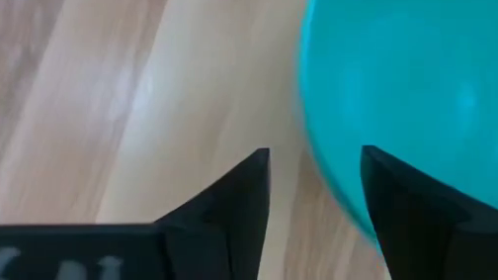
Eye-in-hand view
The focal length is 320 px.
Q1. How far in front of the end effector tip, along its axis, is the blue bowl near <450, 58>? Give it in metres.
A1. 0.080

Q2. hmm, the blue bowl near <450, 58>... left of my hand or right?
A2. right

